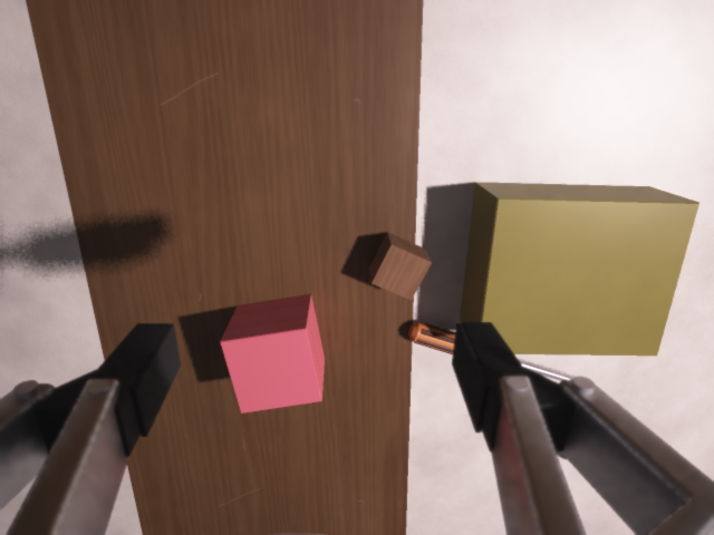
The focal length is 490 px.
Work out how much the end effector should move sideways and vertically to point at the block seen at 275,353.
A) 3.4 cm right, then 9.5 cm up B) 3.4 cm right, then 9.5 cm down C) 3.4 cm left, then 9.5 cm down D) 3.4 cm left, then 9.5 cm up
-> C) 3.4 cm left, then 9.5 cm down
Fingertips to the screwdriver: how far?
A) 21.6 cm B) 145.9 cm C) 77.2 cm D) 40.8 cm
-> A) 21.6 cm
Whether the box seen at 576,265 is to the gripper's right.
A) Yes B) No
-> A) Yes
